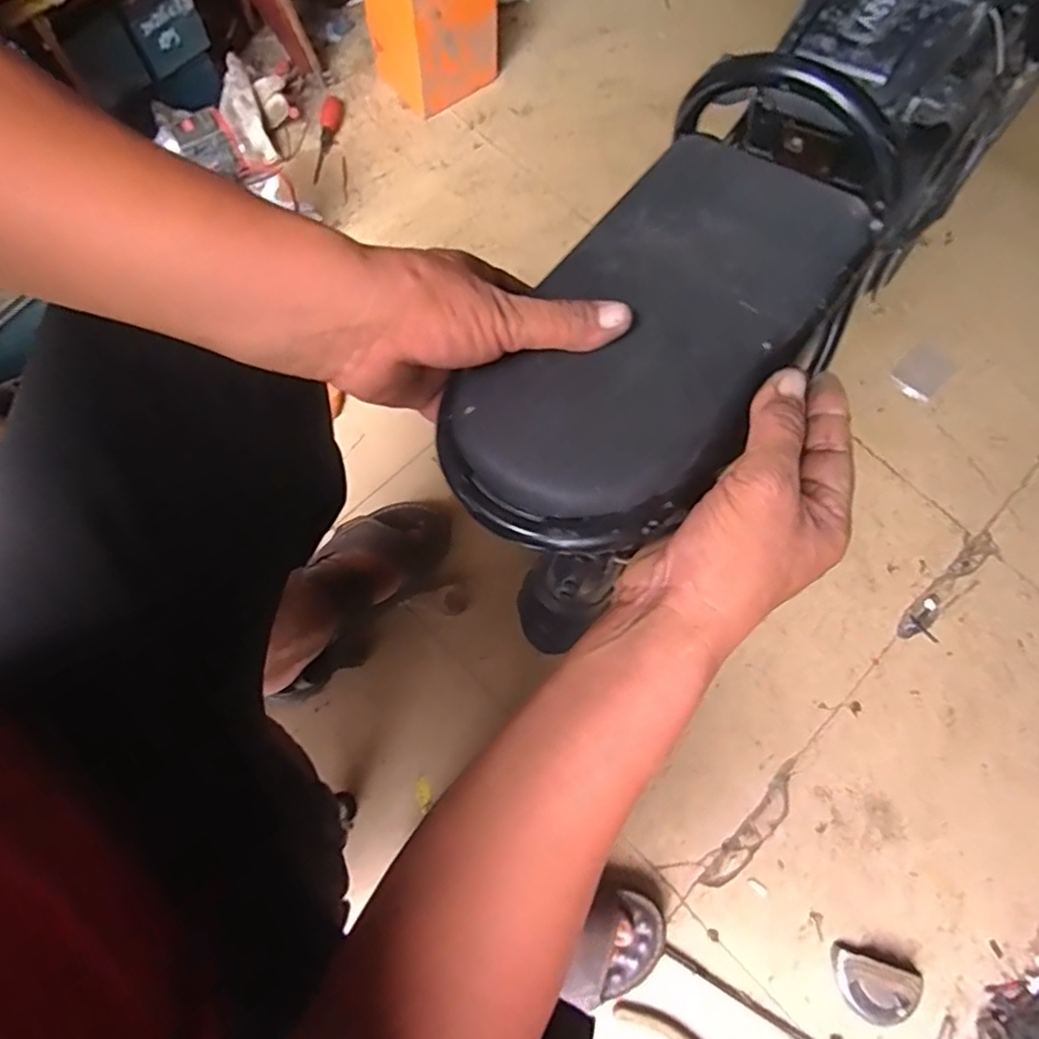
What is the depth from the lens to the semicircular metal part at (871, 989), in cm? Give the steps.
Opposite edges: (830, 960), (922, 995)
Actual span parallel to the image plane ≈ 10.4 cm
Span in the image = √((922 − 830)² + (995 − 960)²) = 98 px
Focal length ≈ 640 px
Depth = focal length × actual span ÷ span in the image = 640 × 10.4 ÷ 98 = 67.9 cm
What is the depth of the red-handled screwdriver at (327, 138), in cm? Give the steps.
Opposite edges: (336, 95), (314, 184)
Actual span parallel to the image plane ≈ 14.7 cm
Span in the image = √((336 − 314)² + (184 − 95)²) = 92 px
Depth = focal length × actual span ÷ span in the image = 640 × 14.7 ÷ 92 = 102.3 cm
